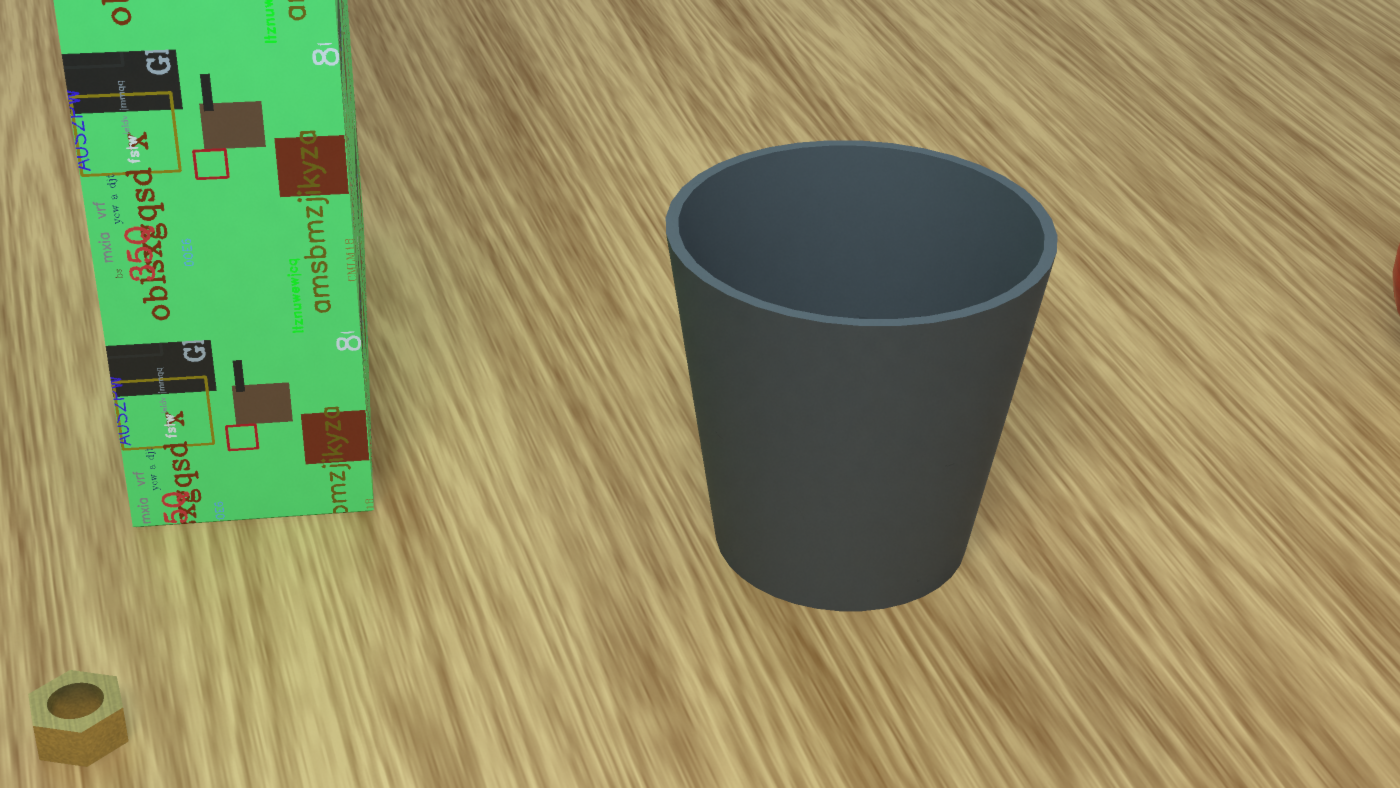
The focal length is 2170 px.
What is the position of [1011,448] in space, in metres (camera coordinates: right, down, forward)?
(0.084, 0.015, 0.588)

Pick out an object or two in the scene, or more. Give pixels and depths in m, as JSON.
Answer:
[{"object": "nut", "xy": [78, 718], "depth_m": 0.474}]

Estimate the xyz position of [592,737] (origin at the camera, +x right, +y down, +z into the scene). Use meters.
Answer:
(-0.024, 0.077, 0.487)

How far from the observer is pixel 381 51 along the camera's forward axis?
0.802m

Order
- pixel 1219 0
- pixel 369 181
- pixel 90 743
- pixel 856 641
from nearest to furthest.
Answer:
pixel 90 743
pixel 856 641
pixel 369 181
pixel 1219 0

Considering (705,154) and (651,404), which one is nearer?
(651,404)

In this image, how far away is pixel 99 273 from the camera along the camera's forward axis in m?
0.510

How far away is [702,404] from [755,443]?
0.065 ft

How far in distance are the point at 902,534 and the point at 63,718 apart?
196 millimetres

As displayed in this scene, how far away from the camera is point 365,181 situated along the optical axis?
714 millimetres

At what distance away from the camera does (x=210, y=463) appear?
0.542 m

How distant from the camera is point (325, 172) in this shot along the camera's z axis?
0.504 metres

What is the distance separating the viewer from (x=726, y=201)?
533 millimetres

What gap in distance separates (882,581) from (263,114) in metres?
0.182

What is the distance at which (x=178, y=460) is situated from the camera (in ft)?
1.773

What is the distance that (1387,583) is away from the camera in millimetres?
540

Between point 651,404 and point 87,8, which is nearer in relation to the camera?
point 87,8

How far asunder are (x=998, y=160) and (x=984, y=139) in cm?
1.6
